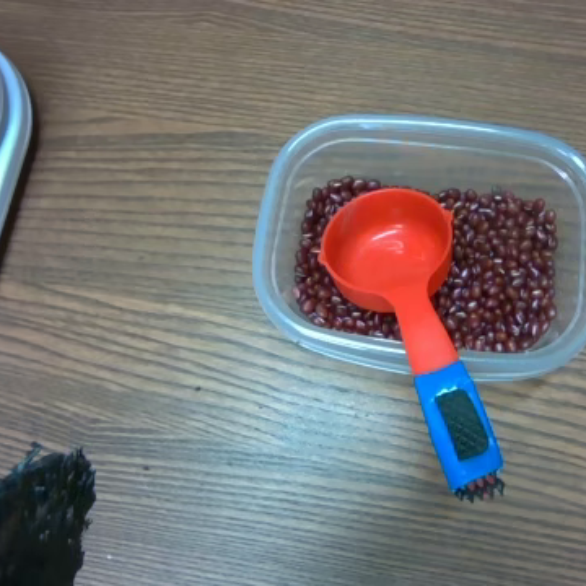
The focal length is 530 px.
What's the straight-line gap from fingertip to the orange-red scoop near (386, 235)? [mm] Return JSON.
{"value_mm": 200}
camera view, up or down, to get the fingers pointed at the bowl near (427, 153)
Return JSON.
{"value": "up"}
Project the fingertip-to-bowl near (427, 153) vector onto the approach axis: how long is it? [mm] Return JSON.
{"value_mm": 203}
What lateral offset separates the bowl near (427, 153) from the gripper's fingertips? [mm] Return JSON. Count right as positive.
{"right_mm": 37}
